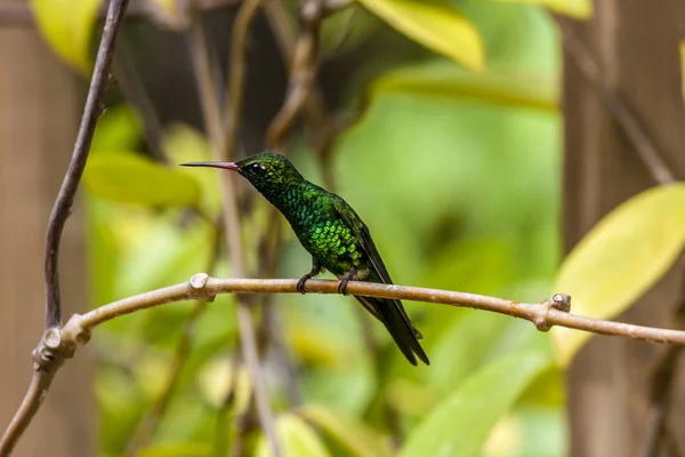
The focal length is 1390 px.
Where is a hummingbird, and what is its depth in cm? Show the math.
Location: (328, 239)
Edges: (255, 154), (428, 362)
Span in pixels = sqrt((428 - 255)^2 + (362 - 154)^2) = 271 px
Physical span ≈ 8.4 cm
Depth = focal length * physical span / span in pixels = 1390 * 8.4 / 271 = 43.1 cm
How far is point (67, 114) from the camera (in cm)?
61.5
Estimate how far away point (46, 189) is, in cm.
60.9
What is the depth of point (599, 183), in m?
0.546
